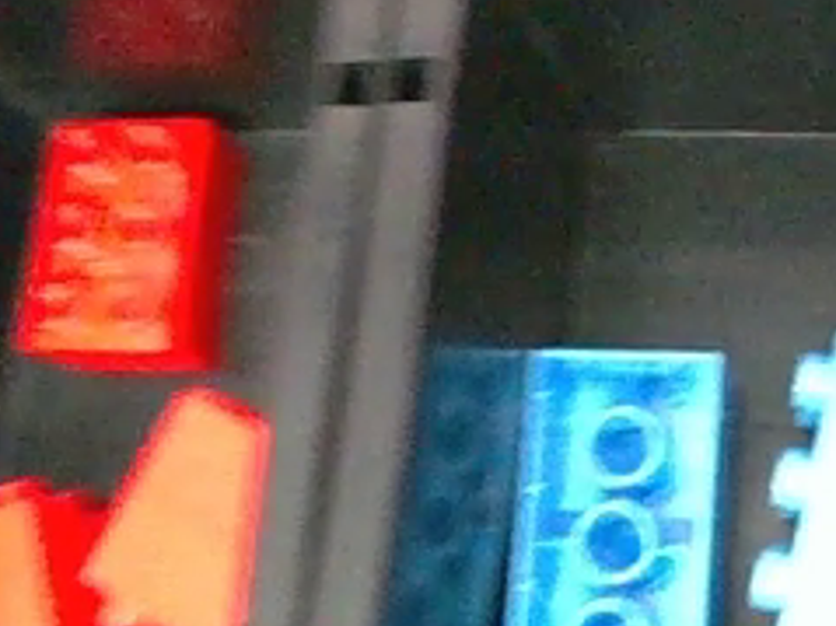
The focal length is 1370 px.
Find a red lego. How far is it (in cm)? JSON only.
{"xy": [134, 190], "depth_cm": 26.8}
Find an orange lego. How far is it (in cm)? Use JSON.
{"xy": [173, 557], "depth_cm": 23.5}
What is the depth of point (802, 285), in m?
0.25
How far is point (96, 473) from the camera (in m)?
0.28
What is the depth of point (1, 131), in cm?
27.8
